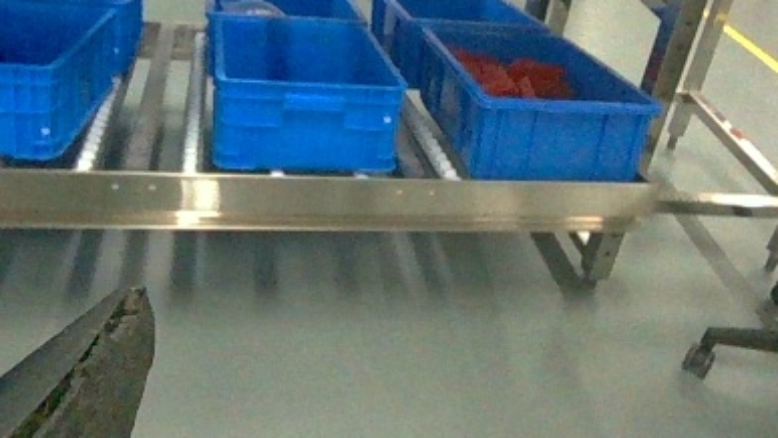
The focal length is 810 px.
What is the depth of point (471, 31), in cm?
188.4
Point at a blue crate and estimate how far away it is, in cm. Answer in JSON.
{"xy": [298, 115], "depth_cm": 137.9}
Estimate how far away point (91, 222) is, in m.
1.317
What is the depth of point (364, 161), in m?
1.447
